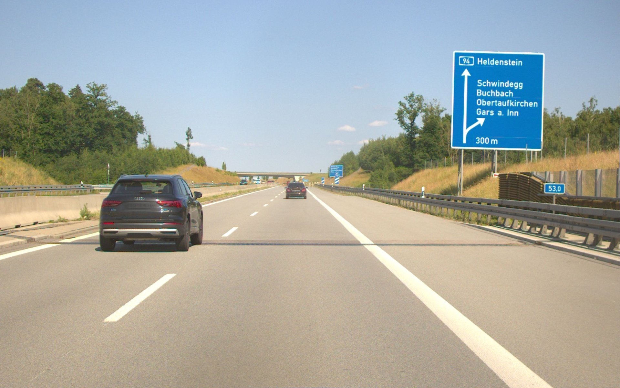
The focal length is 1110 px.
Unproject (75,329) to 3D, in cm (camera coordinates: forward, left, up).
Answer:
(1099, 231, -137)

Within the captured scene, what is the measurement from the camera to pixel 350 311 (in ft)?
41.9

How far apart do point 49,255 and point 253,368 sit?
1295 centimetres

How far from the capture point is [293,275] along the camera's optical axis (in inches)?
691

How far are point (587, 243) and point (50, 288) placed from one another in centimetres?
1417

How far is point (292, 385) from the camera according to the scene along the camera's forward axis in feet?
26.8

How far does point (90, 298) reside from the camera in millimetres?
13934

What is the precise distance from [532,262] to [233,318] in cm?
976

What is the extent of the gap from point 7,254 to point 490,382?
14618 millimetres

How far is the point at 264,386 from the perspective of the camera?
809cm

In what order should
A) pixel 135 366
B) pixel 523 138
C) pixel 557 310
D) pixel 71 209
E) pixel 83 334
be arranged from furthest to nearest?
1. pixel 523 138
2. pixel 71 209
3. pixel 557 310
4. pixel 83 334
5. pixel 135 366

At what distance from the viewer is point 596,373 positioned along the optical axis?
8770 millimetres

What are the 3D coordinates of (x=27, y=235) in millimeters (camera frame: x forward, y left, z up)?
(26415, 6695, -1067)

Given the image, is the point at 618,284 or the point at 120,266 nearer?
the point at 618,284

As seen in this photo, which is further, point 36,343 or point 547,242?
point 547,242

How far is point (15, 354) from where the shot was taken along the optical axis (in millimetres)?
9483

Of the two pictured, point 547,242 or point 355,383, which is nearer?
point 355,383

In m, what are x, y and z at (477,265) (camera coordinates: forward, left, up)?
(19.66, -3.01, -1.33)

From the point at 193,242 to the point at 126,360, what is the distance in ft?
46.5

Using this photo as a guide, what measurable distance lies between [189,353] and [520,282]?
26.2 feet

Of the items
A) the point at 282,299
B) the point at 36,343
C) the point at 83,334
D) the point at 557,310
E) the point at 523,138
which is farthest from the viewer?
the point at 523,138

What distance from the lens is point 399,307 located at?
519 inches

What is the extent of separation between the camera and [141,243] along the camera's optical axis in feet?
66.5
